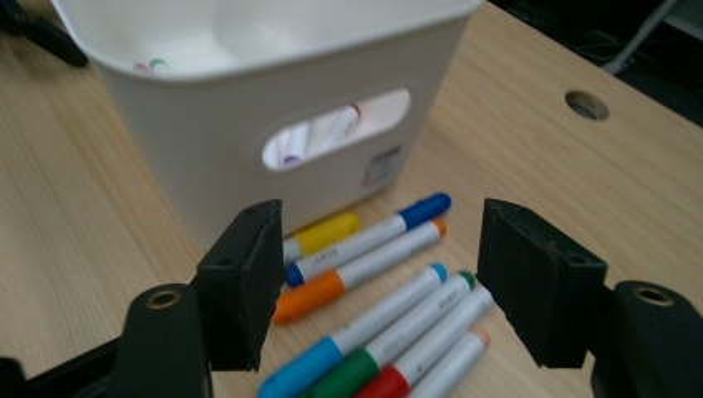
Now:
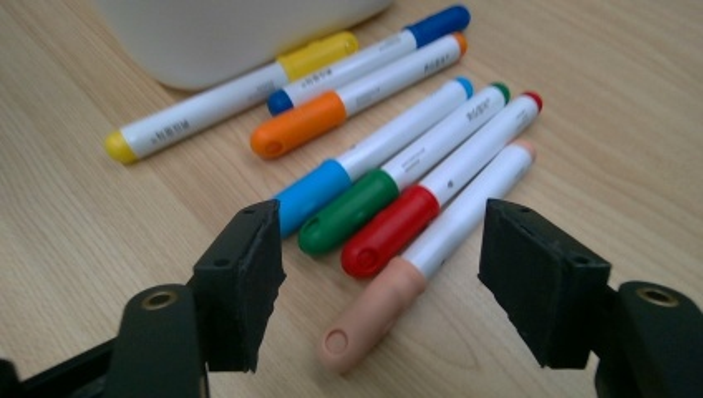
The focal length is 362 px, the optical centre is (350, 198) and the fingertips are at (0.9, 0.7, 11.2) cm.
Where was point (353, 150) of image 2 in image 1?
[346, 329]
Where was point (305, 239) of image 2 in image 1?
out of view
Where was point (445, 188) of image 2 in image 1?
[414, 371]
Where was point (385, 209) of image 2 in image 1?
[366, 387]
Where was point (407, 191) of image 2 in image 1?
[384, 371]
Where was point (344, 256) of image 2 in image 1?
out of view
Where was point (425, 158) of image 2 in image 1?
[401, 342]
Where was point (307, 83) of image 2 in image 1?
[316, 261]
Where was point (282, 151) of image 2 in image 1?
[292, 320]
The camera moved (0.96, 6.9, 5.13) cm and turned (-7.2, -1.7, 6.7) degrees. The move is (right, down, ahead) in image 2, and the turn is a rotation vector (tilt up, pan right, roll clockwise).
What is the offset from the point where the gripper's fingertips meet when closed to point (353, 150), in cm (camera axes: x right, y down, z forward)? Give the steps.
Match in image 1: (346, 329)
Lens distortion: small
With the camera's turn undone = (346, 329) rotated by (7.2, 1.7, -6.7) degrees = (369, 279)
Parallax in y = 279 − 150 = 129 px
Pixels from centre = 279 − 198 = 81 px
Depth = (focal length × move down − pixels from centre × move ahead) / parallax = (362 × 6.9 − 81 × 5.13) / 129 = (2497.8 − 415.53) / 129 = 2082.27 / 129 = 16.1 cm
Right of the camera = (x − centre x) × depth / focal length = (353 − 350) × 16.1 / 362 = 0.1 cm
Down from the camera = (y − centre y) × depth / focal length = (150 − 198) × 16.1 / 362 = -2.1 cm
Offset = (right, down, depth) − fingertips = (0.1, -2.1, 16.1) − (0.9, 0.7, 11.2) = (-0.8, -2.8, 4.9) cm
Would closing now pinch that exact spot? no
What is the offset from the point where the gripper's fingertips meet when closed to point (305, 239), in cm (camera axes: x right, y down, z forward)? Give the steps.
Match in image 1: out of view, so can't triangulate
Depth ≈ 14.2 cm
Right of the camera = (x − centre x) × depth / focal length = (305 − 350) × 14.2 / 362 = -1.8 cm
Down from the camera = (y − centre y) × depth / focal length = (239 − 198) × 14.2 / 362 = 1.6 cm
Offset = (right, down, depth) − fingertips = (-1.8, 1.6, 14.2) − (0.9, 0.7, 11.2) = (-2.7, 0.9, 3.0) cm
Would closing now pinch that exact spot? no
